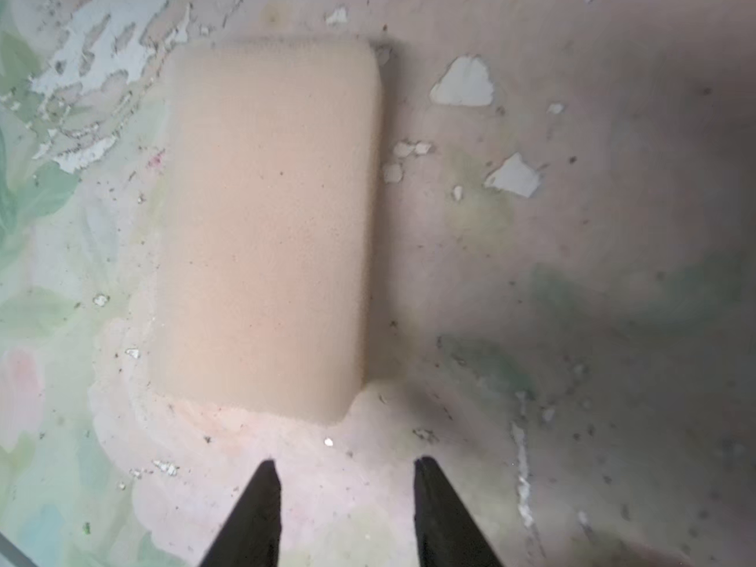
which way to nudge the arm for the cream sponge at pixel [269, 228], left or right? Left.
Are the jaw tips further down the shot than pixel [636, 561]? No.
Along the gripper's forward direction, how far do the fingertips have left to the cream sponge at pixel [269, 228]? 6.1 centimeters.
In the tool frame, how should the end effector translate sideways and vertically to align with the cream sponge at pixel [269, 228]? 2.3 centimeters to the left / 3.5 centimeters up.
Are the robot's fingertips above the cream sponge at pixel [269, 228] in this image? No.
